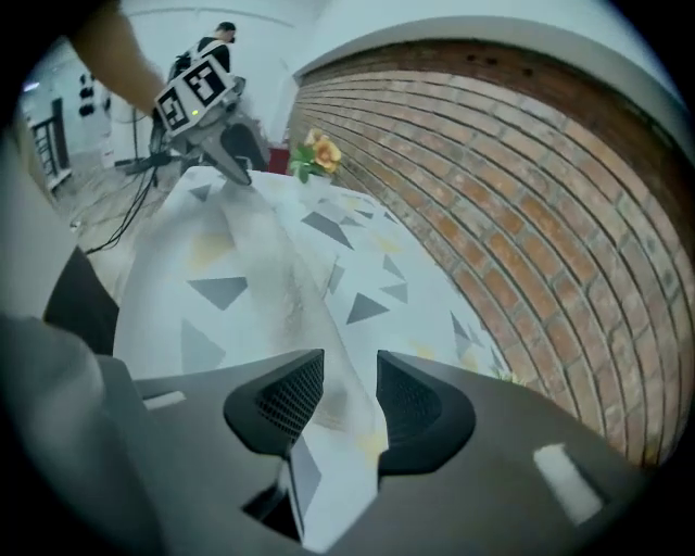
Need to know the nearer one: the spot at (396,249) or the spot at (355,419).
The spot at (355,419)

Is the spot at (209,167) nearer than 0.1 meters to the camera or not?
No

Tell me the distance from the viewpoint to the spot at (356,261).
0.287 meters

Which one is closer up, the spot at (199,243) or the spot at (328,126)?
The spot at (199,243)

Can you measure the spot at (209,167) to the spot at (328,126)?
0.922 meters

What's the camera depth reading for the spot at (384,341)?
0.201 meters

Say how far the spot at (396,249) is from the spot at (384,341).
0.248 meters

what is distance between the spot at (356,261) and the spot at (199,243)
0.241 meters

